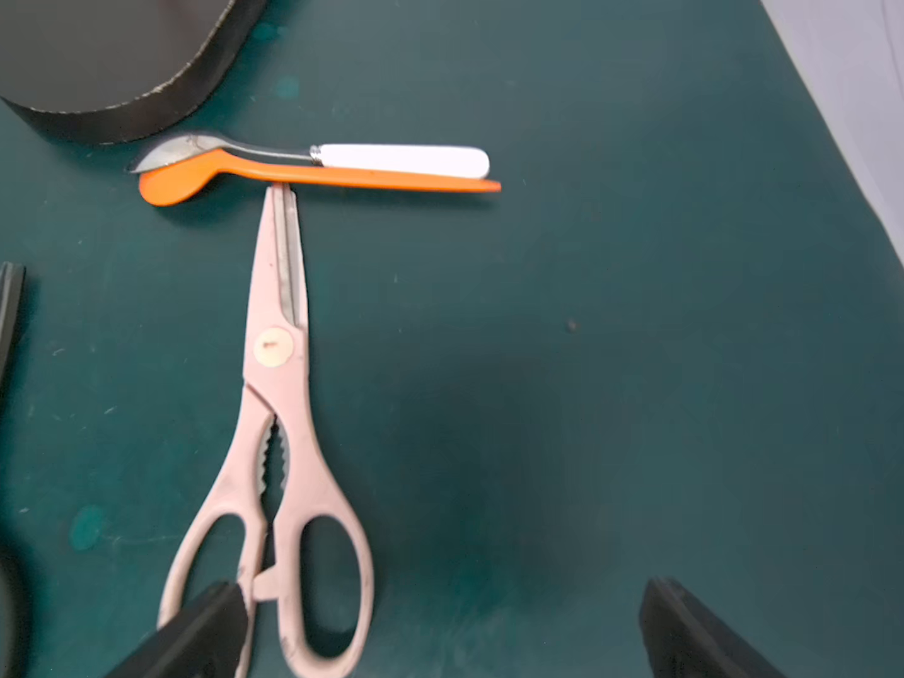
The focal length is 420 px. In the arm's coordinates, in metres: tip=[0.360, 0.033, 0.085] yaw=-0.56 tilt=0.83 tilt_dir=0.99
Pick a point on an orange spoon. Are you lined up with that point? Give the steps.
Orange spoon: pixel (338, 178)
Going straight down, the gripper lands at: (417, 589)
Gap right in the image: about -0.042 m
Gap up in the image: about 0.177 m
Image right, in the arm's axes = (cos(yaw), sin(yaw)) = (cos(-0.56), sin(-0.56)) = (0.847, -0.531)
Image up, in the arm's axes = (-sin(yaw), cos(yaw)) = (0.531, 0.847)
Move = gap right * image right + gap up * image up = -0.042 * (0.847, -0.531) + 0.177 * (0.531, 0.847) = (0.058, 0.172) m
Target = tip + move = (0.360, 0.033) + (0.058, 0.172) = (0.418, 0.205) m
Length of the move = sqrt(0.058^2 + 0.172^2) = 0.182 m
Lined up (within 0.02 m)? 0.182 >= 0.02, so no
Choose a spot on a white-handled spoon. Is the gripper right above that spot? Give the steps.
White-handled spoon: pixel (403, 160)
Going straight down, the gripper lands at: (417, 589)
Gap right in the image: about -0.010 m
Gap up in the image: about 0.190 m
Image right, in the arm's axes = (cos(yaw), sin(yaw)) = (cos(-0.56), sin(-0.56)) = (0.847, -0.531)
Image up, in the arm's axes = (-sin(yaw), cos(yaw)) = (0.531, 0.847)
Move = gap right * image right + gap up * image up = -0.010 * (0.847, -0.531) + 0.190 * (0.531, 0.847) = (0.092, 0.166) m
Target = tip + move = (0.360, 0.033) + (0.092, 0.166) = (0.452, 0.199) m
Length of the move = sqrt(0.092^2 + 0.166^2) = 0.190 m
Lined up (within 0.02 m)? 0.190 >= 0.02, so no
